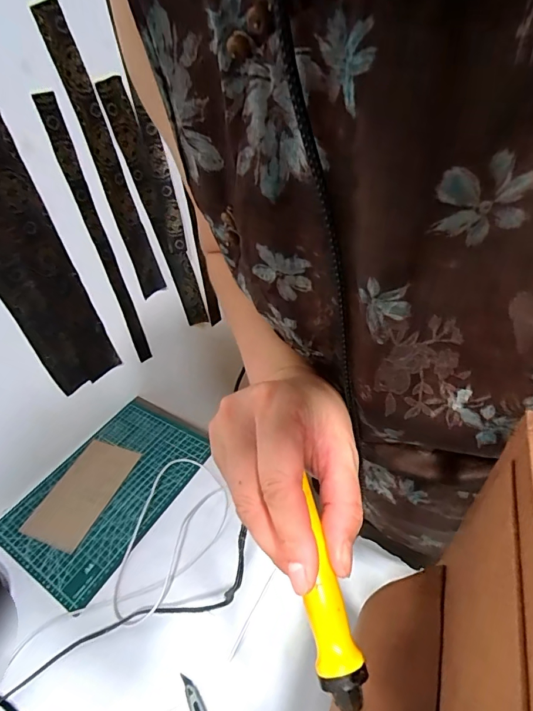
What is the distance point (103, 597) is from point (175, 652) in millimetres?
121

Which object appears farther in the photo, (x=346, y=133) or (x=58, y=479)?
(x=58, y=479)

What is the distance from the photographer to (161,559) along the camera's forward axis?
57.0 cm

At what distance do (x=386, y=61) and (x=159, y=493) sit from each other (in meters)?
0.627

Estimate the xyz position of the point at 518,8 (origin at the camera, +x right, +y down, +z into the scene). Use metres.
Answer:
(0.073, -0.100, 0.119)

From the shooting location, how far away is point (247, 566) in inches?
21.68

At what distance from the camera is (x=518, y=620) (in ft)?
0.433

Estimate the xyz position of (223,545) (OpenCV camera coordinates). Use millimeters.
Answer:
(-60, 264, 574)

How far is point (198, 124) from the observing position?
221mm

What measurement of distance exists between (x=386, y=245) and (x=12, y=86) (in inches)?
22.60

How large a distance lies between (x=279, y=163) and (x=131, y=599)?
1.843 ft

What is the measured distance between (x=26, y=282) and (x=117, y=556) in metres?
0.406

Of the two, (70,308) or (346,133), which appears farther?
(70,308)

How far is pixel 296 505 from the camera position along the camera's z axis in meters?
0.181

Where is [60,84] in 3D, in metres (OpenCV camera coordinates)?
(-0.275, -0.361, 0.549)

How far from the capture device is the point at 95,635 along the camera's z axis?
50.7 cm

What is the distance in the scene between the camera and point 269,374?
288 millimetres

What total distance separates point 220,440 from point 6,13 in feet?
2.002

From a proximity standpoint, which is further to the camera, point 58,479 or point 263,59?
point 58,479

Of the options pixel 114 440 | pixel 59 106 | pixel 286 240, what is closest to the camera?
pixel 286 240

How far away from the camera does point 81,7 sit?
0.547m

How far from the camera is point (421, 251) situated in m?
0.169

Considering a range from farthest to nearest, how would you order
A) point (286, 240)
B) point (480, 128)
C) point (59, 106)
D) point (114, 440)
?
point (114, 440) → point (59, 106) → point (286, 240) → point (480, 128)
